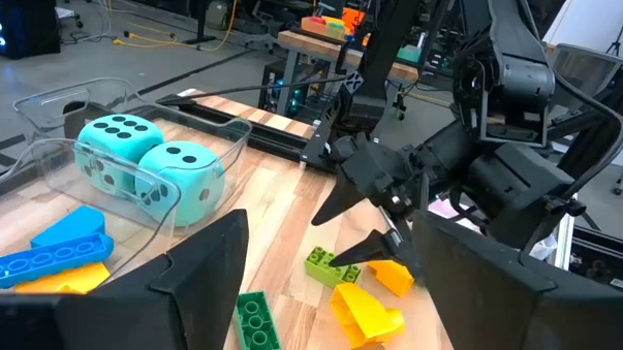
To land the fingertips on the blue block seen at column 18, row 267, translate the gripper 0.257 meters to the left, 0.123 meters down and 0.141 meters forward.
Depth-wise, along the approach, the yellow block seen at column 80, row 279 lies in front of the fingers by 0.147 meters.
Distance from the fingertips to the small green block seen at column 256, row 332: 0.240 meters.
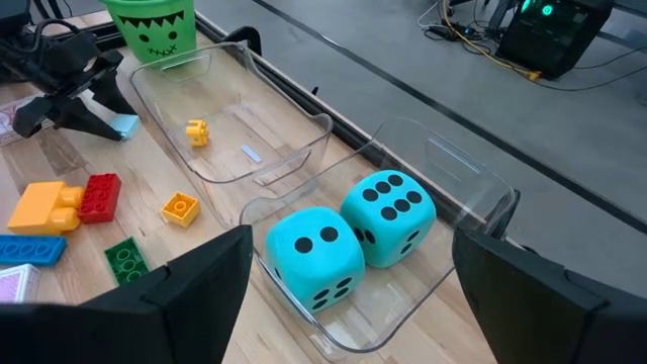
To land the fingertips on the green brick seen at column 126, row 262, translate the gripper 0.224 meters to the left, 0.148 meters down and 0.203 meters forward.
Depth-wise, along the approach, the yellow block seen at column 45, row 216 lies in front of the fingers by 0.235 meters.
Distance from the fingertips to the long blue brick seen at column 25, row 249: 0.431 meters.
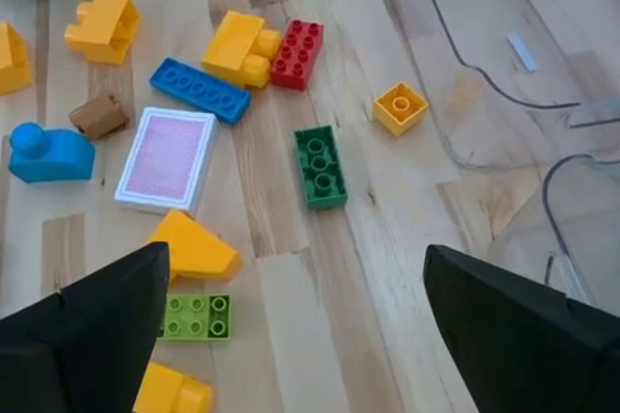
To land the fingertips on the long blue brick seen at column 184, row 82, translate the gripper 0.083 meters to the left, 0.011 meters up and 0.311 meters forward.
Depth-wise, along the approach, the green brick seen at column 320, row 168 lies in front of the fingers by 0.231 meters.
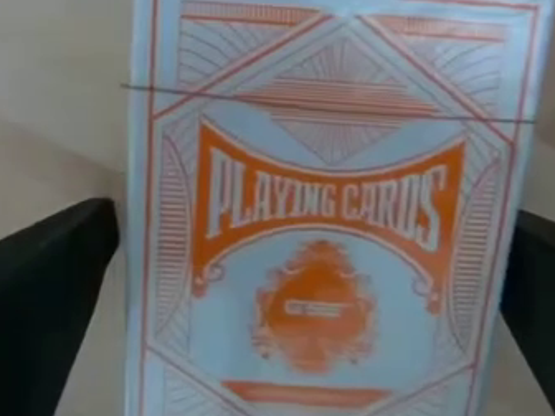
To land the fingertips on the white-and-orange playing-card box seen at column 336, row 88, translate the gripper 0.003 meters to the right, 0.033 meters up and 0.018 meters back.
